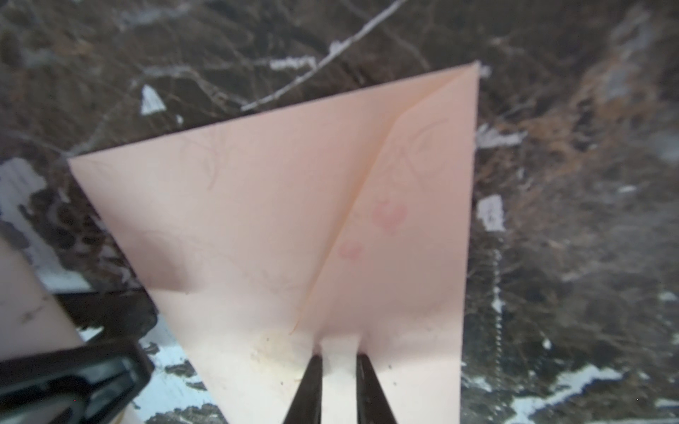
### Depth estimate for the envelope seen at x=257, y=220, please. Use centimetres. Digits only.
7.1

### the camera and point x=62, y=114 more than 3 centimeters apart? (Y/N)
Y

### How far is the envelope seen at x=257, y=220 away from point x=62, y=114? Use centimetres. Digits only.
5.8

### How far is point x=212, y=292 from where the picture was taken? Use centimetres. Digits only.
8.6

### What depth does the camera see point x=469, y=291 at? Use centimetres. Digits only.
7.8

### Report the depth value at point x=192, y=154. Use centimetres. Digits only.
6.5

### Camera-to-point x=108, y=328 range? Use centimetres. Digits only.
8.2

### What's the z-distance of point x=102, y=140 from the camera? Use centimetres. Digits only.
6.7

